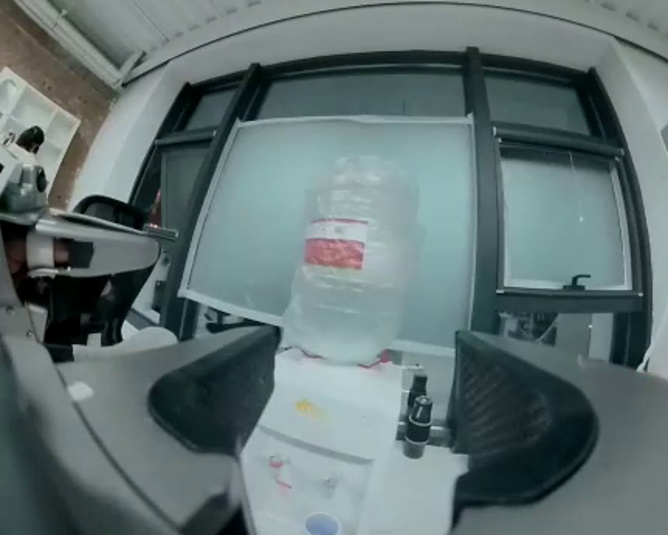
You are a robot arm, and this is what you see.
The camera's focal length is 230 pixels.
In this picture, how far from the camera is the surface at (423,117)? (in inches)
42.5in.

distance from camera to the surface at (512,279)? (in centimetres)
88.7cm.

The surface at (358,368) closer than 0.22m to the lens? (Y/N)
N.

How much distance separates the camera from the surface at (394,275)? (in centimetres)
46.4cm.

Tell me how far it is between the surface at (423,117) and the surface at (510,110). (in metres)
0.594m.

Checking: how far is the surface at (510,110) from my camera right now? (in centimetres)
97.9cm.

